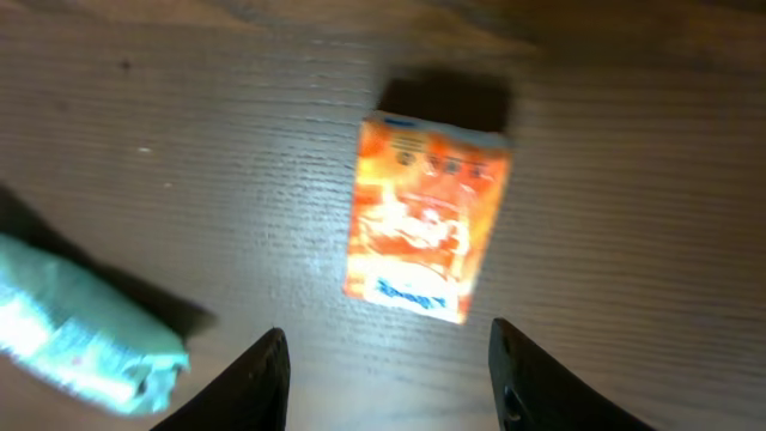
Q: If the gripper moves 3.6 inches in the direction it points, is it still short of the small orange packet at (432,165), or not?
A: no
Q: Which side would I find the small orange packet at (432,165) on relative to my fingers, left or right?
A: My answer: right.
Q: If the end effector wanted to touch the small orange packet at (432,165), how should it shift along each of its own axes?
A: The gripper should go 0.7 inches right, 1.3 inches up and 2.0 inches forward.
